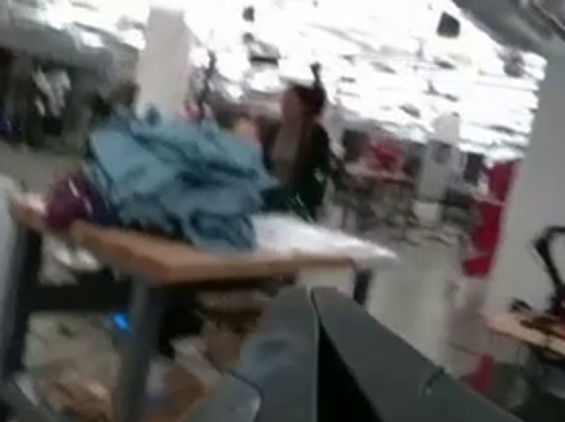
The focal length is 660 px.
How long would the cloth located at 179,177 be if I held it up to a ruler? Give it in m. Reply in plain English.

Taking its longest dimension, the cloth located at 179,177 measures about 0.54 m.

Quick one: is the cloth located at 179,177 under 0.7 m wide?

Yep

